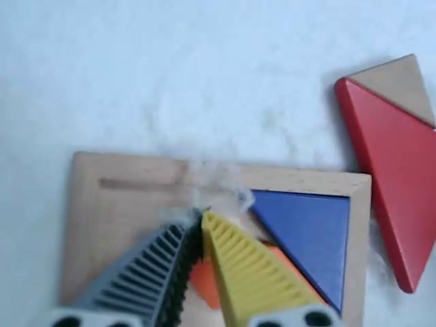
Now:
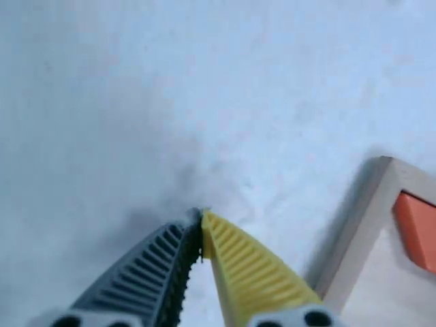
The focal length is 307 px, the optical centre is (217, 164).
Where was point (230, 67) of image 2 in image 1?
out of view
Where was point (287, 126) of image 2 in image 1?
out of view
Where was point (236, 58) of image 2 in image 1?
out of view
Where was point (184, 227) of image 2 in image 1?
on the gripper
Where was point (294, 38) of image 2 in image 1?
out of view
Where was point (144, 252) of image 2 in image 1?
on the gripper
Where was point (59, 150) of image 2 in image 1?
out of view
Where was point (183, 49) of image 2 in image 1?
out of view
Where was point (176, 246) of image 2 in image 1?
on the gripper
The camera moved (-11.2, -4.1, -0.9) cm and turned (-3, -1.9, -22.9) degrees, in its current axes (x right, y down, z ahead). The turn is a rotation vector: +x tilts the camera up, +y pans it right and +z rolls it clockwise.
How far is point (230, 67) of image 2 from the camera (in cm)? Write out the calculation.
Same point in image 1: out of view, so can't triangulate
Depth ~ 12.5 cm
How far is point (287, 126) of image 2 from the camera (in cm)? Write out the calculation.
Same point in image 1: out of view, so can't triangulate
Depth ~ 12.8 cm
